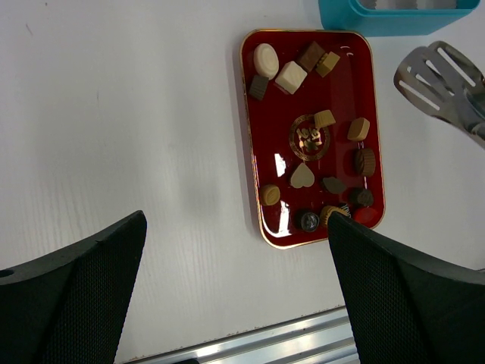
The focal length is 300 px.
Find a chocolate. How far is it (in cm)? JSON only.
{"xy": [291, 77], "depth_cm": 32.6}
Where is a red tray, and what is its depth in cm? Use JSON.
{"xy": [345, 83], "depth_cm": 36.3}
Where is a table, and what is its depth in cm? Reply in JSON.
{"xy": [114, 114], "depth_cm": 29.1}
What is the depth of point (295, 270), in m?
0.354
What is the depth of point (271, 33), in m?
0.320
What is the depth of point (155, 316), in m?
0.308
